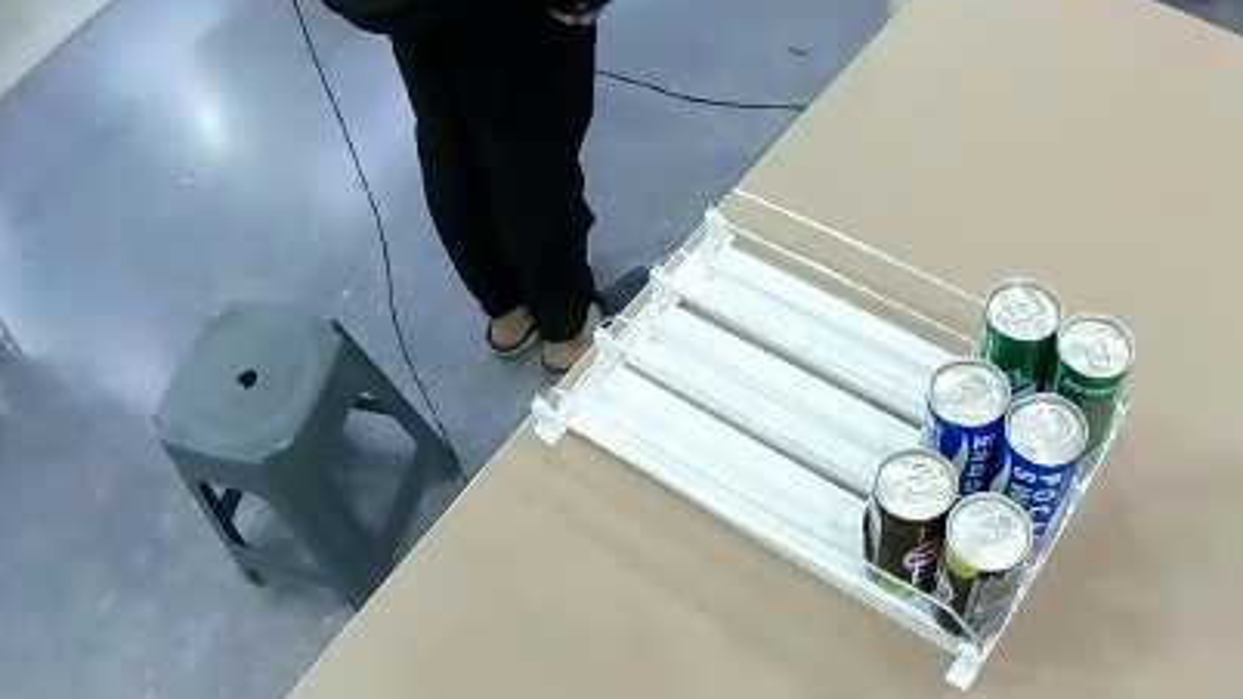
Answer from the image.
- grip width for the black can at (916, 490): 49 millimetres
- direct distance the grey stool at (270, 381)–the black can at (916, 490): 1141 millimetres
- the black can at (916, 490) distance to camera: 661 millimetres
